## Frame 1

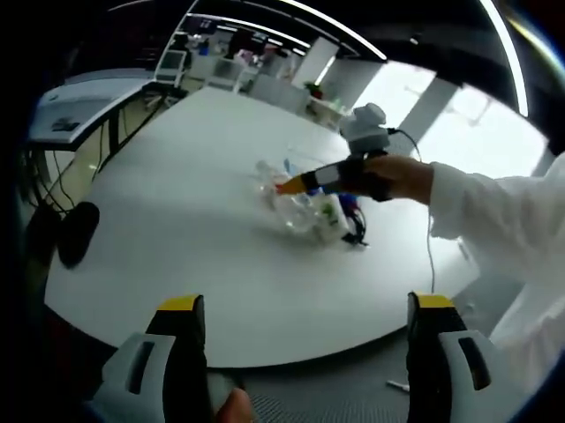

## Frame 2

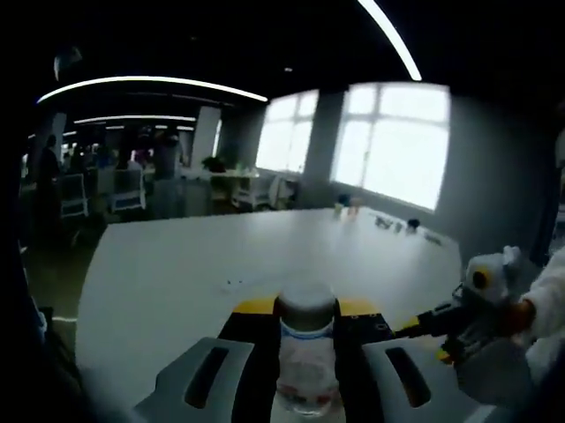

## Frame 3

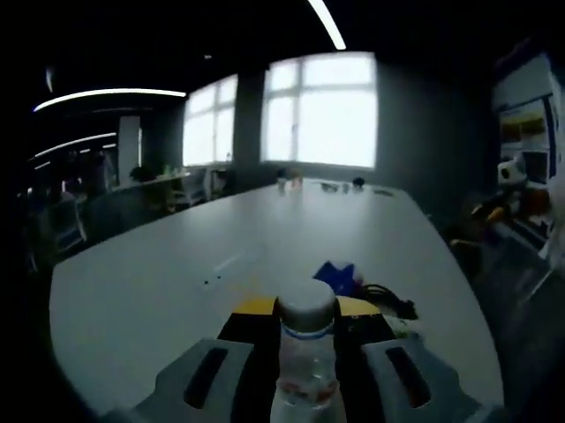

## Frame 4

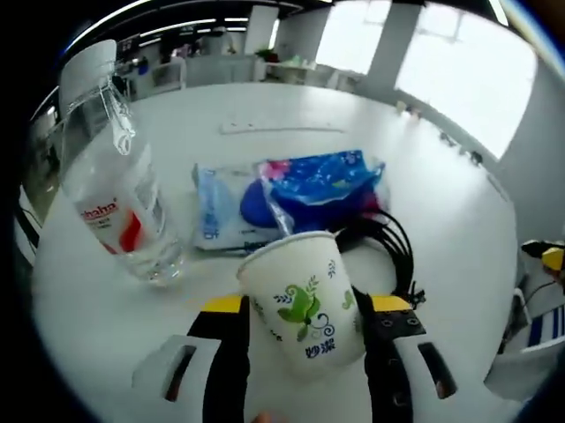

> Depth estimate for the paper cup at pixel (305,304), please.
Close to 0.090 meters.
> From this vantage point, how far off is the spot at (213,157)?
The camera is 0.256 meters from the spot at (213,157).
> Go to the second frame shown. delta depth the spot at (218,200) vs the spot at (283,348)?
Estimated 3.862 meters.
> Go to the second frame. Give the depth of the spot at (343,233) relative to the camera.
Looks like 1.057 meters.
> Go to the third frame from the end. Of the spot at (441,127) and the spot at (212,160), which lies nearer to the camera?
The spot at (441,127) is closer to the camera.
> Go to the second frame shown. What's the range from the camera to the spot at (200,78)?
Looks like 2.822 meters.
